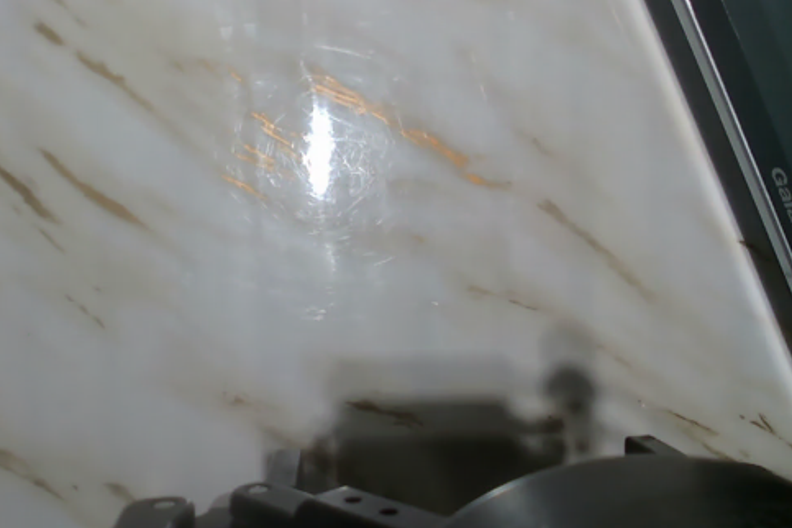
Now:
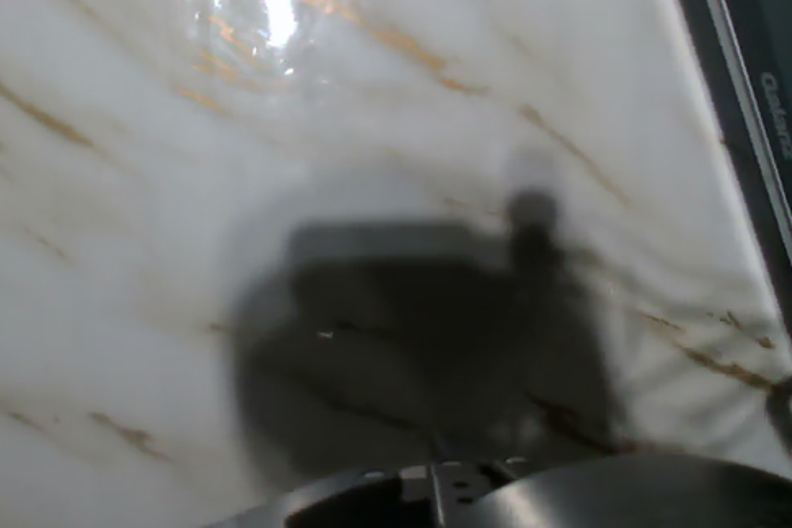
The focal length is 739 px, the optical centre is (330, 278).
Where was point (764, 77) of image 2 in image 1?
[775, 172]
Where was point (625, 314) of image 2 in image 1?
[650, 410]
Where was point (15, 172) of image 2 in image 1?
[65, 244]
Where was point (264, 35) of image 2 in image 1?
[302, 130]
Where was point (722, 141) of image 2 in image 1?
[741, 241]
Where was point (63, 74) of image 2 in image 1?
[118, 158]
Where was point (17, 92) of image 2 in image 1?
[76, 172]
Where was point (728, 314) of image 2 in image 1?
[760, 416]
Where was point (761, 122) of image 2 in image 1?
[776, 218]
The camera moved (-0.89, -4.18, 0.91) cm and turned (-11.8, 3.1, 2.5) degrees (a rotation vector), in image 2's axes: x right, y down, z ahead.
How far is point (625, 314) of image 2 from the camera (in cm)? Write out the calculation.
In image 1: (650, 410)
Lens distortion: small
Corrected for the turn = (650, 410) rotated by (11.8, -3.1, -2.5) degrees = (602, 243)
Shift in y = 243 - 314 = -71 px
Pixels from centre = 243 - 278 = -35 px
Depth = (focal length * move down - pixels from centre * move ahead) / shift = (739 * (-4.18) - (-35) * 0.91) / (-71) = (-3089.02 - (-31.85)) / (-71) = -3057.17 / (-71) = 43.1 cm
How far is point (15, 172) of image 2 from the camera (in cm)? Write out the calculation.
In image 1: (65, 244)
Lens distortion: small
Corrected for the turn = (65, 244) rotated by (11.8, -3.1, -2.5) degrees = (5, 99)
Shift in y = 99 - 172 = -73 px
Pixels from centre = 99 - 278 = -179 px
Depth = (focal length * move down - pixels from centre * move ahead) / shift = (739 * (-4.18) - (-179) * 0.91) / (-73) = (-3089.02 - (-162.89)) / (-73) = -2926.13 / (-73) = 40.1 cm
